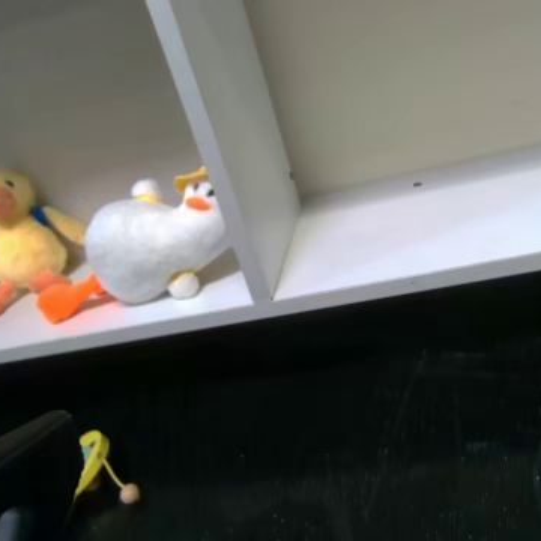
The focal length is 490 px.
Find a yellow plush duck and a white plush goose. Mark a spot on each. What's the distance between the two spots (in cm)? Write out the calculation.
Yellow plush duck: pixel (8, 239), depth: about 43.0 cm
White plush goose: pixel (149, 245), depth: about 34.1 cm
Gap across the image: about 15.5 cm
Depth gap = 43.0 - 34.1 = 8.9 cm
Total distance = sqrt(gap across the image^2 + depth gap^2) = sqrt(15.5^2 + 8.9^2) = 17.9 cm
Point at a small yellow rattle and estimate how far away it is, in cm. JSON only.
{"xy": [95, 454], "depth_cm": 33.3}
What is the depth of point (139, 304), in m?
0.365
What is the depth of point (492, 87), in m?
0.429
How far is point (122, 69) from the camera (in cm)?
41.8
